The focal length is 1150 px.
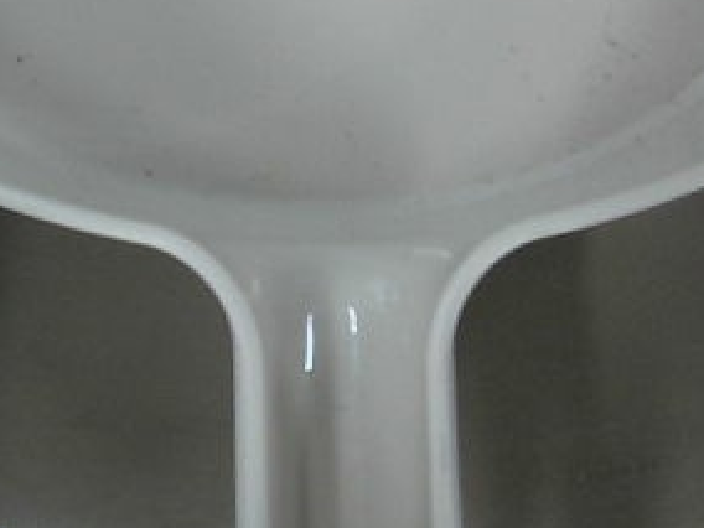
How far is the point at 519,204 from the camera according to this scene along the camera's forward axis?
0.194m

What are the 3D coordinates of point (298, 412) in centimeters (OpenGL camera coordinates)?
(-0.7, -2.1, -16.1)

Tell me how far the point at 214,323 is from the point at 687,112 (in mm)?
97

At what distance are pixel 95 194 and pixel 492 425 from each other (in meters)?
0.094

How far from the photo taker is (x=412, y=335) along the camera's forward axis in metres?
0.164

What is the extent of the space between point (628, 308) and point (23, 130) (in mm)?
122

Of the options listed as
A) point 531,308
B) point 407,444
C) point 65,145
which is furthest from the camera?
point 531,308

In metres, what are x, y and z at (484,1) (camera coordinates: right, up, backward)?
(0.025, 0.049, -0.223)

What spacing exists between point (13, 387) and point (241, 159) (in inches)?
2.58

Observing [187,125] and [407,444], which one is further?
[187,125]

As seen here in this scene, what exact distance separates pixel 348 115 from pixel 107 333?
64 millimetres

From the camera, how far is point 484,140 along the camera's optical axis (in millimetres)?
220

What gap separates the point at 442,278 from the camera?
0.545ft

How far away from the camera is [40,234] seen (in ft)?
0.750

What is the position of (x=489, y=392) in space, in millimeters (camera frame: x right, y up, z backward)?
(27, -26, -233)

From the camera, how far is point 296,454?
6.27 inches

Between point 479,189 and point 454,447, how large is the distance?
2.58 inches

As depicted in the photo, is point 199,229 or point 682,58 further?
point 682,58

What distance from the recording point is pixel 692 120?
8.30 inches

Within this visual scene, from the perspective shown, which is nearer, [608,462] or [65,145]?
[65,145]

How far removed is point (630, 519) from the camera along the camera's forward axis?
23.4 cm

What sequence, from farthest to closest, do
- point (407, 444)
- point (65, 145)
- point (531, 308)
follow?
point (531, 308) → point (65, 145) → point (407, 444)

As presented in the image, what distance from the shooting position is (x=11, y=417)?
0.228m
